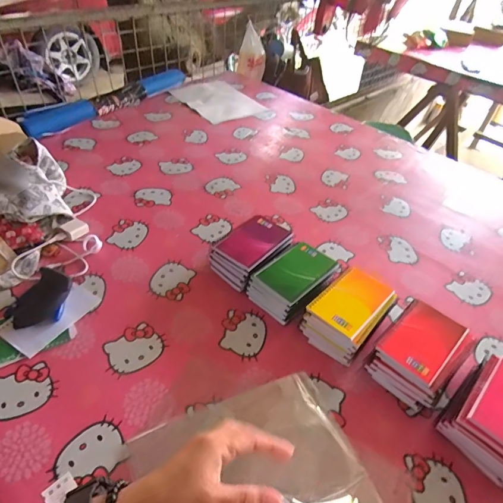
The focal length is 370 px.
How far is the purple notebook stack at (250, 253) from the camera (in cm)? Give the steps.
Endpoints: (275, 223), (220, 278)
Real size ≈ 14.4 cm
Apparent size = √((275 − 220)² + (278 − 223)²) = 78 px
Depth = focal length × real size / apparent size = 370 × 14.4 / 78 = 68.3 cm
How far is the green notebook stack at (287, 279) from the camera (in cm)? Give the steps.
Endpoints: (260, 308), (319, 251)
Real size ≈ 14.1 cm
Apparent size = √((319 − 260)² + (308 − 251)²) = 82 px
Depth = focal length × real size / apparent size = 370 × 14.1 / 82 = 63.6 cm
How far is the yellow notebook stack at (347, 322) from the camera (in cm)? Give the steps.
Endpoints: (373, 276), (318, 349)
Real size ≈ 14.7 cm
Apparent size = √((373 − 318)² + (349 − 276)²) = 91 px
Depth = focal length × real size / apparent size = 370 × 14.7 / 91 = 59.8 cm
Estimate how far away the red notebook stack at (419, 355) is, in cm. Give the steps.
Endpoints: (445, 315), (391, 394)
Real size ≈ 14.2 cm
Apparent size = √((445 − 391)² + (394 − 315)²) = 96 px
Depth = focal length × real size / apparent size = 370 × 14.2 / 96 = 54.7 cm
